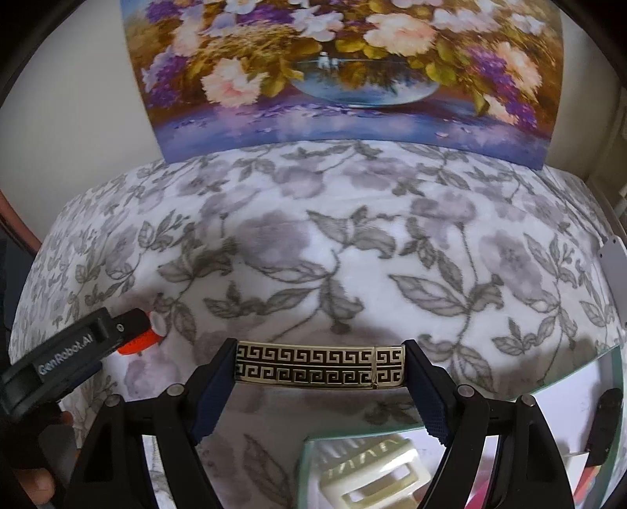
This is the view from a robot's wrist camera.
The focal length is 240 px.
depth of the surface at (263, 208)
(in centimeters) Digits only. 21.2
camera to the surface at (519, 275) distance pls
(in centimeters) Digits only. 15.3
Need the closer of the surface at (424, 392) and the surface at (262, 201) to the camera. surface at (424, 392)
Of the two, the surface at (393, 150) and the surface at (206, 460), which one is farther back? surface at (393, 150)
